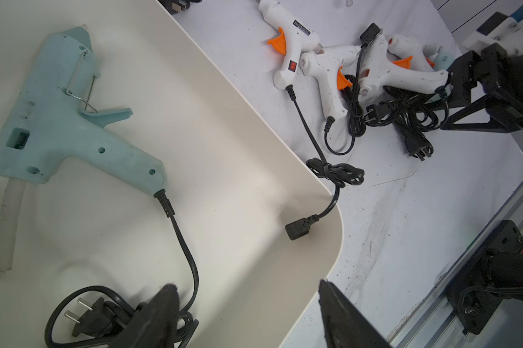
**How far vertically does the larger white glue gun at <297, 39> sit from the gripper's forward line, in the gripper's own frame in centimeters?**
Up 11.9 centimeters.

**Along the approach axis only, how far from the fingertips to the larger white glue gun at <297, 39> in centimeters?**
26.6 centimeters.

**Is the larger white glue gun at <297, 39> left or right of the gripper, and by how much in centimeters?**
Right 7.6 centimeters.

